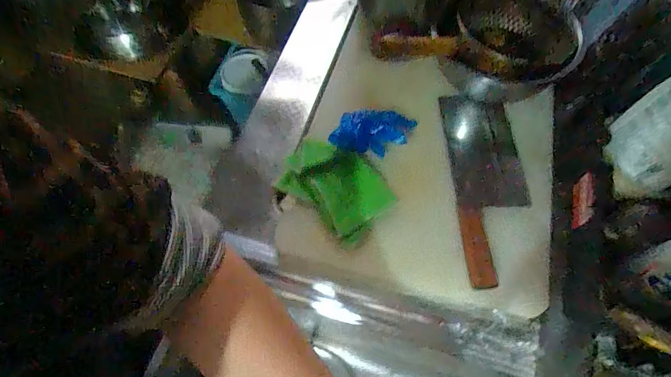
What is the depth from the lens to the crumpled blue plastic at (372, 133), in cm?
56.7
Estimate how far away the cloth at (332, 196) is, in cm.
54.9
